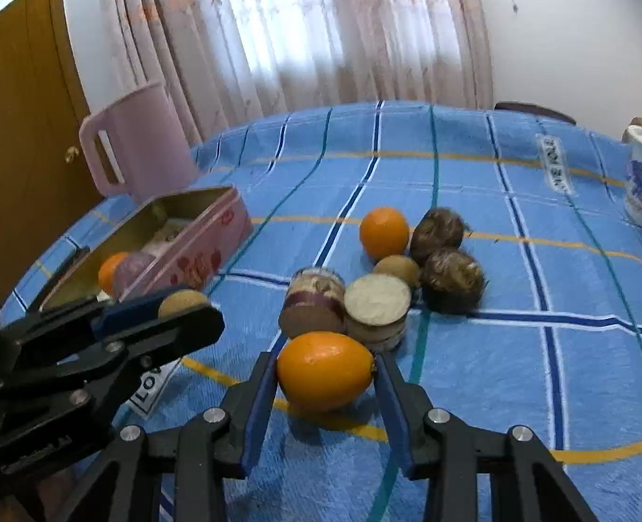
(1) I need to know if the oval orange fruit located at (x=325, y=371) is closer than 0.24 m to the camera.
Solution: yes
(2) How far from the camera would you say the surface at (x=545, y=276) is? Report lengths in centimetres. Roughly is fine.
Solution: 15 cm
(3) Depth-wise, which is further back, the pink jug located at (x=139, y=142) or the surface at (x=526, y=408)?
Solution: the pink jug located at (x=139, y=142)
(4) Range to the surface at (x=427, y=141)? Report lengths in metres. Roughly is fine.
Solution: 0.33 m
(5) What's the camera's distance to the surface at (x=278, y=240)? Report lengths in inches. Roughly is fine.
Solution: 10 in
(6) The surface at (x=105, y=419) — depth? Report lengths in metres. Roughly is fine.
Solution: 0.06 m
